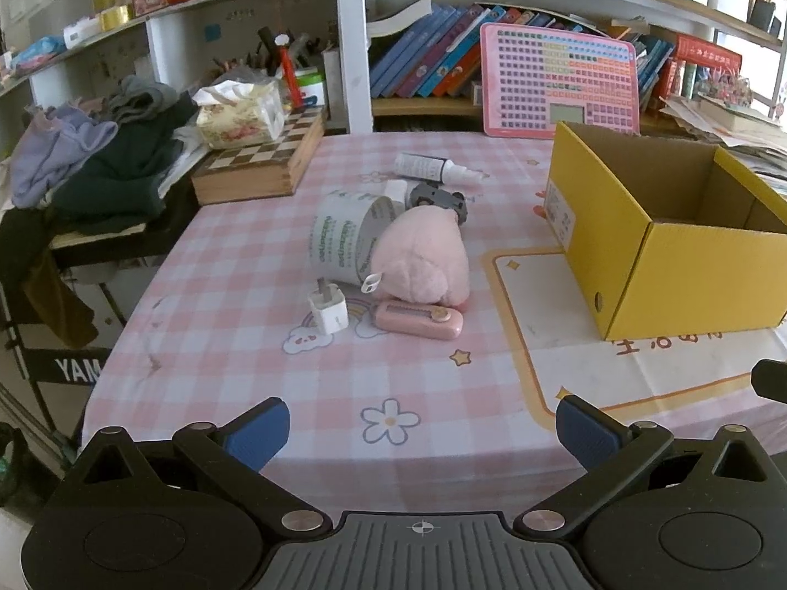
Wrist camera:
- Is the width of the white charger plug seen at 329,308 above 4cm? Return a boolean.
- False
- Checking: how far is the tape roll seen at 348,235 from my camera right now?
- About 31.9cm from the camera.
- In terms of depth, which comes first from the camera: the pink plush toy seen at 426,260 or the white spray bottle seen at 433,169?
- The pink plush toy sits closer.
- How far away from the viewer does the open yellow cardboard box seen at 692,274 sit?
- That's 27.2cm.
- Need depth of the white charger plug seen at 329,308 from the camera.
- It's about 31.5cm away.
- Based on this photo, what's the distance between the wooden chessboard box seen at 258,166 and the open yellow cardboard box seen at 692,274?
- About 49.7cm.
